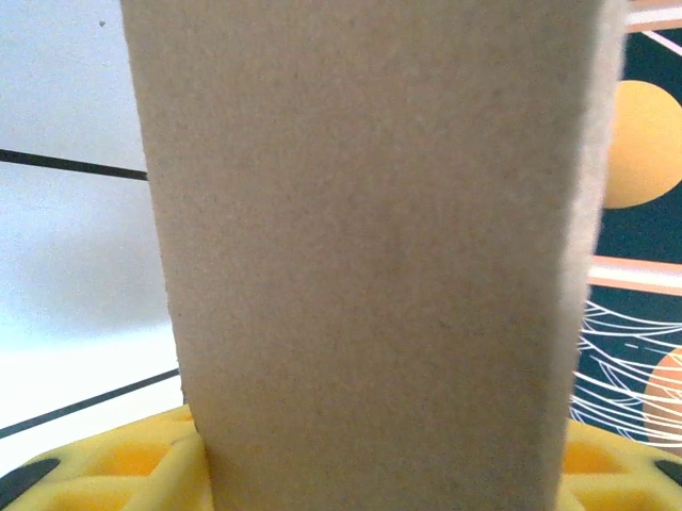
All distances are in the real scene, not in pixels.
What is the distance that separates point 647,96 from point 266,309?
70.7cm

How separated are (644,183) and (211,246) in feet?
2.25

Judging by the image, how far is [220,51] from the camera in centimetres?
5.4

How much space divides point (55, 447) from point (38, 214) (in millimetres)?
115

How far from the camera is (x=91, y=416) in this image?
183 millimetres

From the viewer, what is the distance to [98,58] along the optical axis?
16.5 centimetres

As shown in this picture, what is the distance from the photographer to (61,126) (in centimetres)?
15.6

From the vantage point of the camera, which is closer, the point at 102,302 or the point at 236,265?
the point at 236,265

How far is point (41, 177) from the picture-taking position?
0.15 m

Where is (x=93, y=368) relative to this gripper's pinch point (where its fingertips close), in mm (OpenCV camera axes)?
(-108, 14, 87)

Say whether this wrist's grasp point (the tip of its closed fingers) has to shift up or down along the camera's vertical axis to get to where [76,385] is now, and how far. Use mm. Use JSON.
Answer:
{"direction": "down", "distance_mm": 19}

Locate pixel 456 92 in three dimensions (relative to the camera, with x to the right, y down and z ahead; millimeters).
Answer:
(13, -18, 46)

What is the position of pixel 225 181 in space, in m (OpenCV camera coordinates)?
(-0.016, -0.011, 0.060)

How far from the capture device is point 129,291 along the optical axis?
0.19m

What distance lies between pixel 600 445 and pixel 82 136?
0.621ft

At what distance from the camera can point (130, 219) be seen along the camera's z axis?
0.614 feet

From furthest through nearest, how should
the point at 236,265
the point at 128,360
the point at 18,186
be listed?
1. the point at 128,360
2. the point at 18,186
3. the point at 236,265

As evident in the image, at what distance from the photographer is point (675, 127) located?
562mm

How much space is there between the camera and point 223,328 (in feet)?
0.22

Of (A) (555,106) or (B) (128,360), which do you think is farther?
(B) (128,360)

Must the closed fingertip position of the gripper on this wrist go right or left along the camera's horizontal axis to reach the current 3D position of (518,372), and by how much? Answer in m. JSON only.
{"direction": "right", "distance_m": 0.021}

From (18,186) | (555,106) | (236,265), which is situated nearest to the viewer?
(555,106)

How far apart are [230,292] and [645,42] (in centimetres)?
73.2

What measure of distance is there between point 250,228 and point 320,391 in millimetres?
26

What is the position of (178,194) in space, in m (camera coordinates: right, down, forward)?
(-0.024, -0.010, 0.063)

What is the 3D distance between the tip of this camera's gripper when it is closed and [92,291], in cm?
13.5

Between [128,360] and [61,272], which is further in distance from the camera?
[128,360]
